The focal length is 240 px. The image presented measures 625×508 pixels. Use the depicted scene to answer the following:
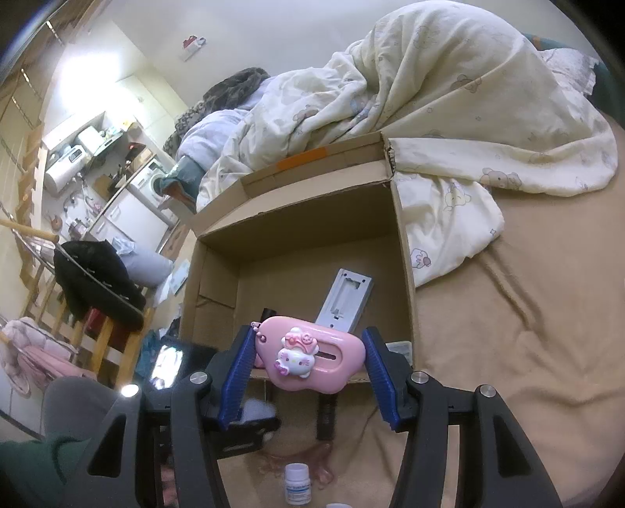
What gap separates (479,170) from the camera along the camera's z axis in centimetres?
26.7

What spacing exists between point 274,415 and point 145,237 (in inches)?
109.53

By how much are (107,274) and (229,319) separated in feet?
4.41

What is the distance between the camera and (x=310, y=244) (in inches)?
13.68

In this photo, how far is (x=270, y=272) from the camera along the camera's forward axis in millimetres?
381

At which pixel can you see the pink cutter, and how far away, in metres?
(311, 360), 0.105 metres

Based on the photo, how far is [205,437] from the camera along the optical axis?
0.05 meters

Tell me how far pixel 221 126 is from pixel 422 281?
2.244 ft

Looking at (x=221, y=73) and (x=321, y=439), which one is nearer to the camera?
(x=321, y=439)

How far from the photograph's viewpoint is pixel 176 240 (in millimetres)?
2249

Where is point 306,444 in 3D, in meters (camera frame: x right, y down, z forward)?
(-0.005, 0.200, 0.226)

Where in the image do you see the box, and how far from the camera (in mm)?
[406,274], 184 mm

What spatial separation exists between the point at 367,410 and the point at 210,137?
746 mm

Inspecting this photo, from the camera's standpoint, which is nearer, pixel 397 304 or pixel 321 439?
pixel 321 439

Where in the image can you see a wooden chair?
[101,347]

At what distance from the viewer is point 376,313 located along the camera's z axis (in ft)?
0.92

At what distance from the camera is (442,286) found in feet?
0.86

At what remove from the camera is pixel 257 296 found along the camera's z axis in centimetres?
37.5

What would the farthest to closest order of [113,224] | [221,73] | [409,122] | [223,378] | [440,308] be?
[113,224] → [221,73] → [409,122] → [440,308] → [223,378]

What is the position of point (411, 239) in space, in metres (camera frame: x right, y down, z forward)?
(0.134, -0.042, 0.299)
